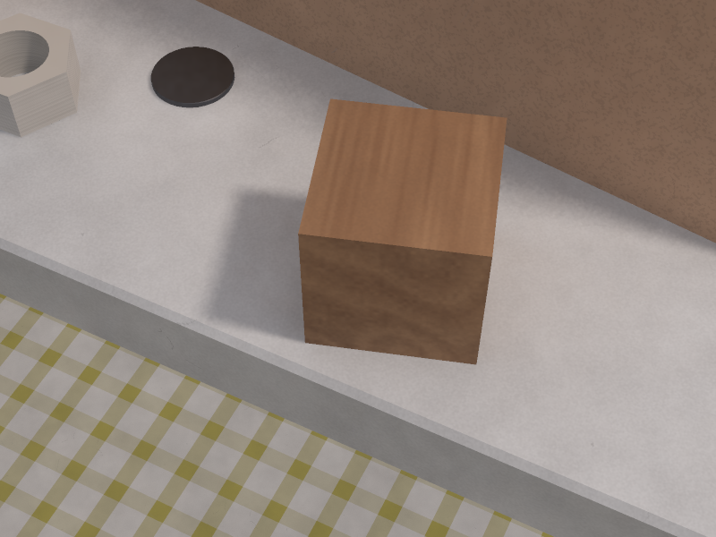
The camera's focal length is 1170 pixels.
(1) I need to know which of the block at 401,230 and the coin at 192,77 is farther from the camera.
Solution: coin
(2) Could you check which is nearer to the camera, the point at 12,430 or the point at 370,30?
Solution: point at 370,30
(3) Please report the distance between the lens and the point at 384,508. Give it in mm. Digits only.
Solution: 1311
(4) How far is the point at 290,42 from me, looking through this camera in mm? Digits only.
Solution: 375
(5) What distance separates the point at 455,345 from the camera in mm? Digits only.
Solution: 295
